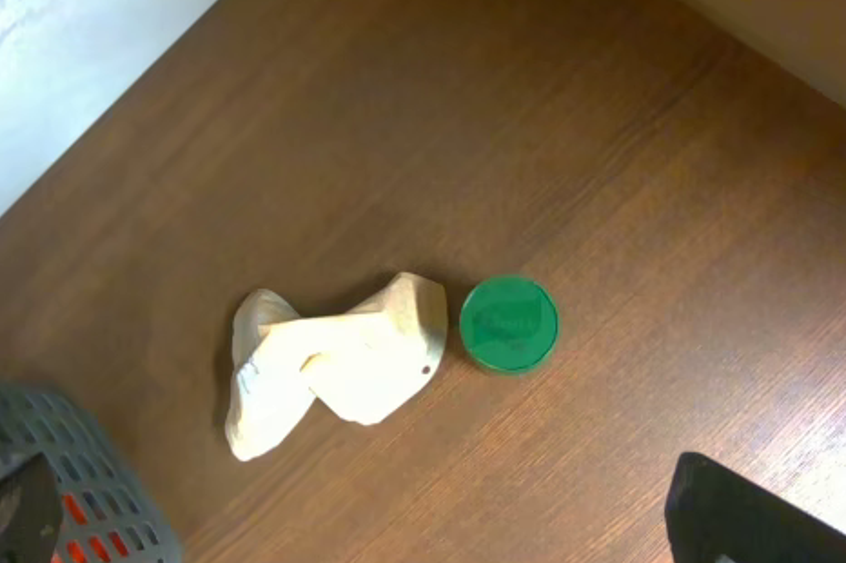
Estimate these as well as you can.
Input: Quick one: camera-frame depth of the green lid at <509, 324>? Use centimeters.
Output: 40 cm from the camera.
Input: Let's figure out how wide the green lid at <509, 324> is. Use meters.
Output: I'd estimate 0.07 m.
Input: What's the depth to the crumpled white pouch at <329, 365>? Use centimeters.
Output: I'd estimate 45 cm.
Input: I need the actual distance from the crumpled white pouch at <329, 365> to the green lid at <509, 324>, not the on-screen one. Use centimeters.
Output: Roughly 14 cm in a straight line.
